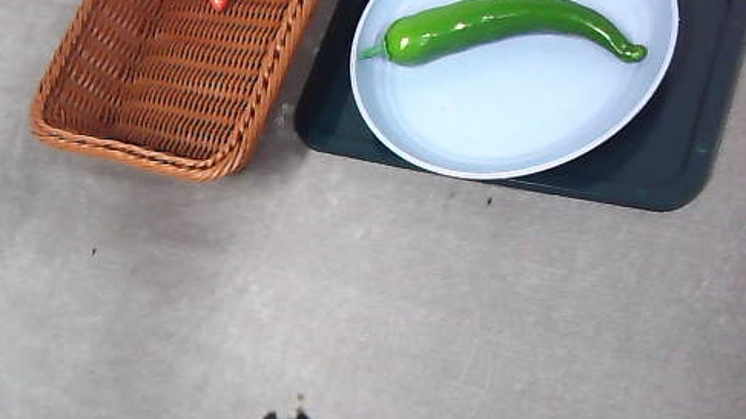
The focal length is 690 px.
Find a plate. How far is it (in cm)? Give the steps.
Location: (507, 108)
Opposite edges: (350, 55), (671, 55)
Apparent span = 671 − 350 = 321 px
Real span ≈ 19.6 cm
Distance from the camera = focal length × real span / apparent span = 690 × 19.6 / 321 = 42.1 cm
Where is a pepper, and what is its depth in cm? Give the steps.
Location: (438, 31)
Opposite edges: (387, 29), (616, 28)
Apparent span = √((616 − 387)² + (29 − 28)²) = 229 px
Real span ≈ 14.2 cm
Distance from the camera = focal length × real span / apparent span = 690 × 14.2 / 229 = 42.8 cm
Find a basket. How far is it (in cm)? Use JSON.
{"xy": [161, 83], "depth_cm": 56.0}
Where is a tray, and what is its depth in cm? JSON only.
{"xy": [653, 168], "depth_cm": 41.4}
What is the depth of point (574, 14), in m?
0.434
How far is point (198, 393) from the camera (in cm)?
47.6
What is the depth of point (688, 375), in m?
0.376
